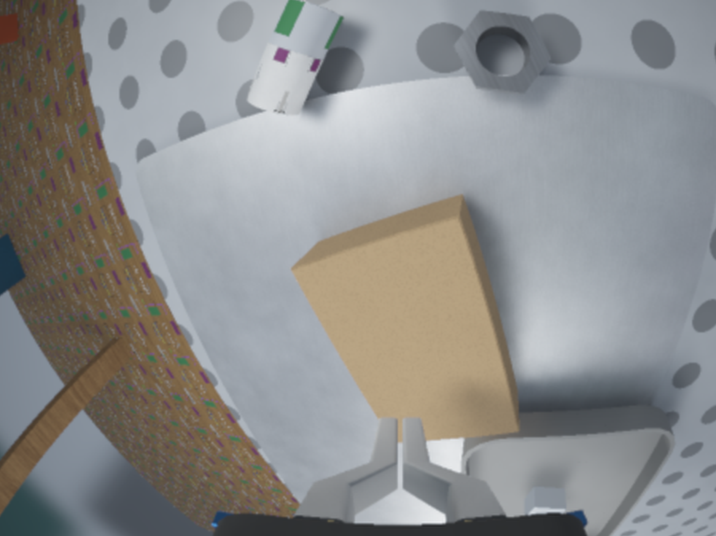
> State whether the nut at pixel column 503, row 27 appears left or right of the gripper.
right
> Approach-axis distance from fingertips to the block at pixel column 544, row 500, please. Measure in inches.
2.7 inches
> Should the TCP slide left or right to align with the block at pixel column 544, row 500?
right
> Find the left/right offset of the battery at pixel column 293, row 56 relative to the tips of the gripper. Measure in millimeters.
left by 43 millimeters
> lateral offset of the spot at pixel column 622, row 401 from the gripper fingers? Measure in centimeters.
right by 15.3 centimeters
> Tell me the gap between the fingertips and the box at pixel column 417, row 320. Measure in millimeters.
50 millimeters
